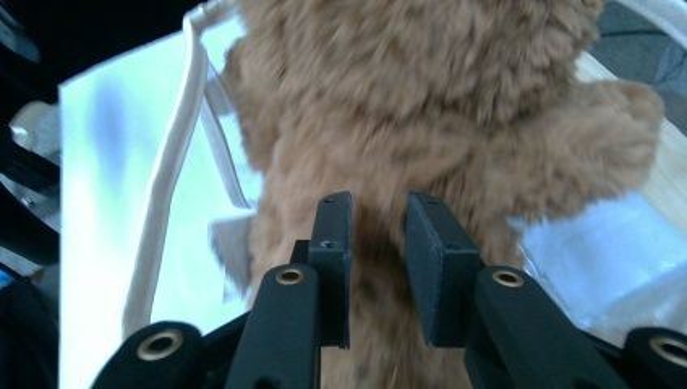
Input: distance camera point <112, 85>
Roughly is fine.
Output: approximately 46 centimeters
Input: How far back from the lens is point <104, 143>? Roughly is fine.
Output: approximately 42 centimeters
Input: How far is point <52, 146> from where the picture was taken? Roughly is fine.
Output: approximately 141 centimeters
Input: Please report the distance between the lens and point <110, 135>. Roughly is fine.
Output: approximately 42 centimeters
